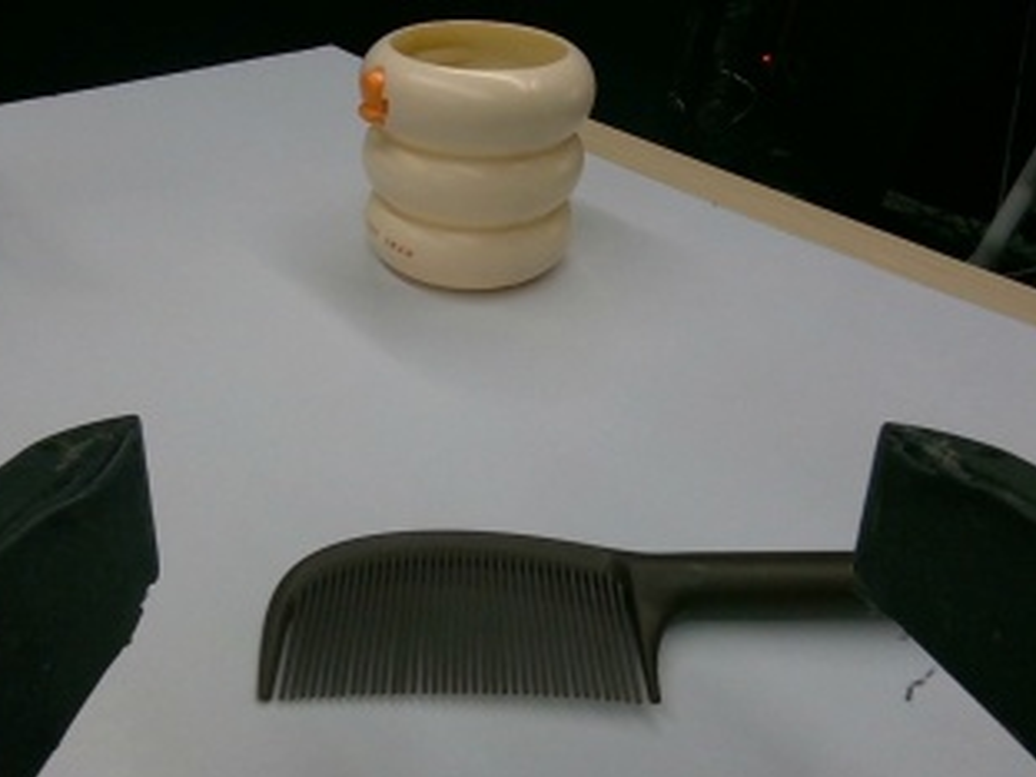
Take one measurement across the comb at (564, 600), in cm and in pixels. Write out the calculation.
True span ≈ 4.4 cm
Edge pixels: (563, 695), (565, 542)
Span in the image = √((565 - 563)² + (695 - 542)²) = 153 px
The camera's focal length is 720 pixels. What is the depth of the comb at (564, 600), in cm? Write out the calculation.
Depth = focal length · true span / span in the image = 720 · 4.4 / 153 = 20.7 cm
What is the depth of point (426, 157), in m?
0.299
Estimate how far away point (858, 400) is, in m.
0.287
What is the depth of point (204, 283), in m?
0.340
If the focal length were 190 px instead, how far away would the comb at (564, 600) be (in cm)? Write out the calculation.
Depth = focal length · true span / span in the image = 190 · 4.4 / 153 = 5.5 cm
